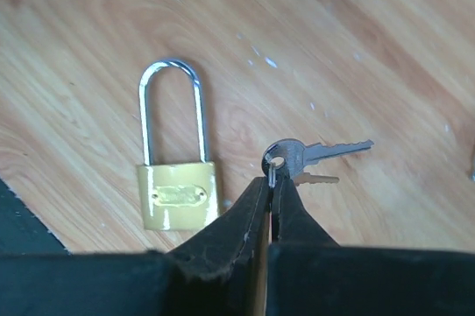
Question: If a waterline drawn on the image rose steadily from its bottom edge, which of the shackle or the padlock would it reach first?
Answer: The padlock

Question: Viewing this photo on a small screen that starts at the top and scrolls down, which of the padlock or the shackle comes into view first?
Answer: The shackle

